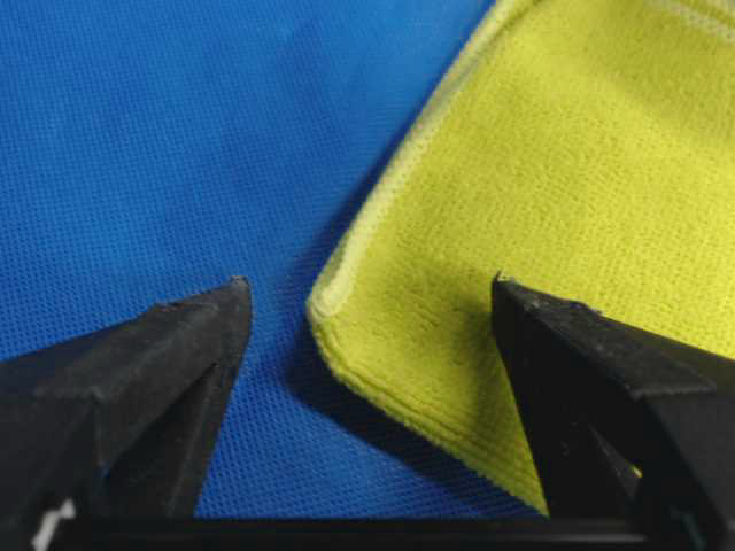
range to the surface at x=109, y=380 = 4.1in
Euclidean distance the surface at x=272, y=124 to the surface at x=276, y=266 = 1.5in
spatial distance the surface at x=353, y=375 to the surface at x=419, y=56 = 3.6in
the surface at x=246, y=186 camera range = 7.1in
depth of the surface at x=322, y=256 = 6.9in
camera-to-surface at x=353, y=375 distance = 6.2in
